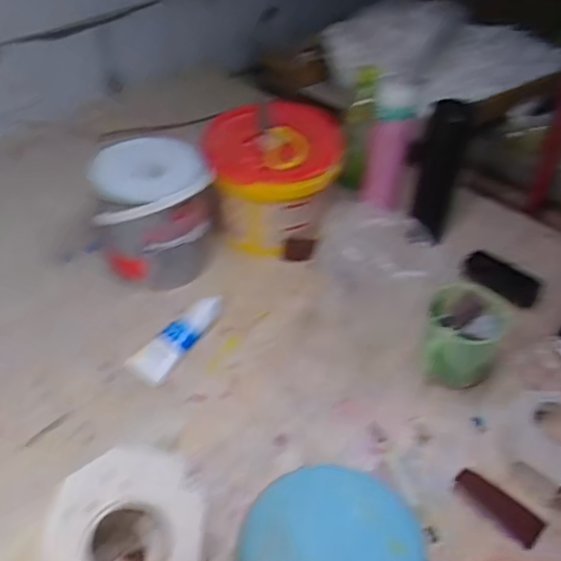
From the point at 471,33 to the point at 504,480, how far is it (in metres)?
1.061

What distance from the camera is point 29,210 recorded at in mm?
1056

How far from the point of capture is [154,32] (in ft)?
4.993

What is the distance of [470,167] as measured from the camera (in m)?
1.178

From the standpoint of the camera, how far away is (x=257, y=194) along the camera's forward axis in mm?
831

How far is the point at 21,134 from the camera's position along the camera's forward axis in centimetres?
109.5

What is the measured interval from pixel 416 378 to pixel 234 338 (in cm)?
25.1

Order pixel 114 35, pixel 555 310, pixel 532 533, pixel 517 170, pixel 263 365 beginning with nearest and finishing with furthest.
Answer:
pixel 532 533 < pixel 263 365 < pixel 555 310 < pixel 517 170 < pixel 114 35

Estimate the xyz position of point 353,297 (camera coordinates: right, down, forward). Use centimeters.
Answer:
(10.8, 2.6, 85.0)

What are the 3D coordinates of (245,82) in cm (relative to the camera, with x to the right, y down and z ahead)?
(-9.3, -52.9, 153.0)

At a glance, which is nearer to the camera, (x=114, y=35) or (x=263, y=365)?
(x=263, y=365)

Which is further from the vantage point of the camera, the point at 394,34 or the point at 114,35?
the point at 114,35

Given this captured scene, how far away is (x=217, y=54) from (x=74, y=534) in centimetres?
151.8

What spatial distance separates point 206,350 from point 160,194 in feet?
0.705

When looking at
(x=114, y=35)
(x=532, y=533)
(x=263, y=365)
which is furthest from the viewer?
(x=114, y=35)

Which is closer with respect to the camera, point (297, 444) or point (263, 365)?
point (297, 444)

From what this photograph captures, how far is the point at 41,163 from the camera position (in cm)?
109.5

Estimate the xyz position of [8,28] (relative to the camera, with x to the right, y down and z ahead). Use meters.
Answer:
(-0.760, -0.704, 1.597)

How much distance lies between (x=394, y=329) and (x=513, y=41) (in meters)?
0.896

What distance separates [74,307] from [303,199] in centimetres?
37.4

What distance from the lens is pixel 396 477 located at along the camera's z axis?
2.144 feet

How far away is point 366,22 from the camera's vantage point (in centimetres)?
115.0

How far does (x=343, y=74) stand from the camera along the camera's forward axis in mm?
1226
